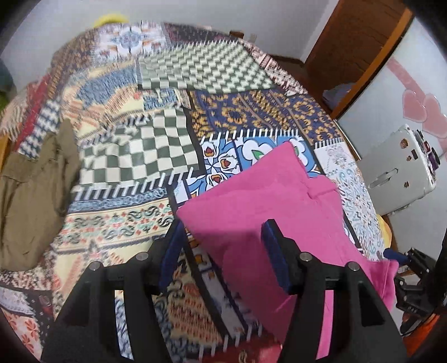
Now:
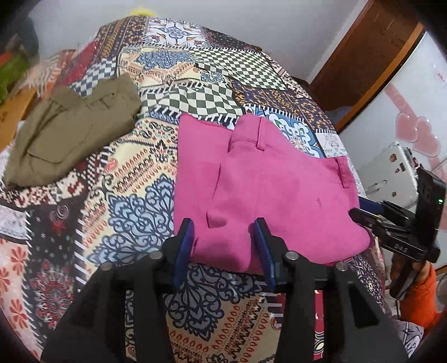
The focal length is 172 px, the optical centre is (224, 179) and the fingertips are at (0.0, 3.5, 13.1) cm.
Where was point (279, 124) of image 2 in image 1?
[259, 156]
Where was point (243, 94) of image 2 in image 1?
[205, 115]
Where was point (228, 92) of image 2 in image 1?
[181, 120]
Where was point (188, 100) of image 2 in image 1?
[120, 160]
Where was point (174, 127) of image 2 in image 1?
[104, 215]
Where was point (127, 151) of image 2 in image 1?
[63, 264]
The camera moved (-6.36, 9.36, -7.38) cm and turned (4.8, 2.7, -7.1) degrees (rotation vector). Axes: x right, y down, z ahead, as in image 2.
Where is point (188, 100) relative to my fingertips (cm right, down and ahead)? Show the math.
In image 1: (120, 160)
Lens distortion: too large to triangulate
Estimated depth ~ 22.9 cm
Right of the camera ~ -5.2 cm
Down from the camera ~ -11.5 cm
From the fingertips = (right, down, depth) - fingertips = (-5.2, -11.5, 22.9) - (0.0, 3.5, 13.1) = (-5.2, -15.0, 9.8) cm
Between the fingers? no
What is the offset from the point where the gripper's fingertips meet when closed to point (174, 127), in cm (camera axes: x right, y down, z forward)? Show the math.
In image 1: (104, 215)
Lens distortion: too large to triangulate
Estimated depth ~ 19.8 cm
Right of the camera ~ -6.1 cm
Down from the camera ~ -6.4 cm
From the fingertips = (right, down, depth) - fingertips = (-6.1, -6.4, 19.8) - (0.0, 3.5, 13.1) = (-6.1, -9.9, 6.7) cm
Between the fingers? no
